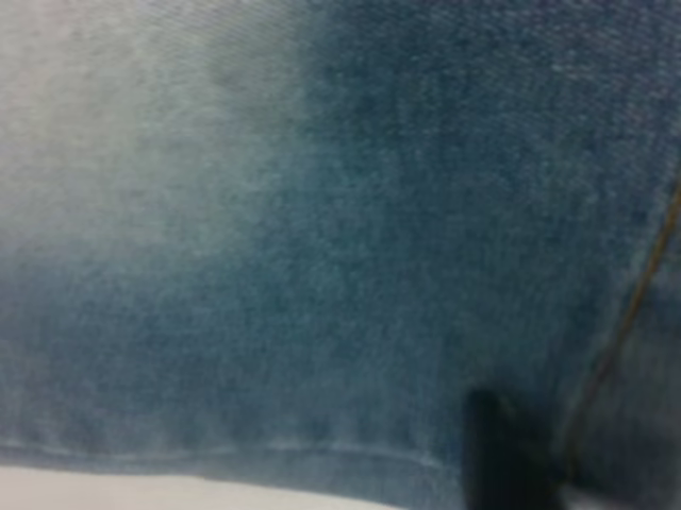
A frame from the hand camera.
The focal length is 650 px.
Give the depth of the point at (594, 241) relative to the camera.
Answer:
~11.7 cm
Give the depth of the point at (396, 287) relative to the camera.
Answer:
~13.3 cm
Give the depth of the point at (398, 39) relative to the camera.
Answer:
~11.5 cm
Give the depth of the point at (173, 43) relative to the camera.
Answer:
~12.6 cm
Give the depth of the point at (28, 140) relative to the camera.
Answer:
~14.6 cm
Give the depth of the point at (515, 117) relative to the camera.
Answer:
~11.3 cm
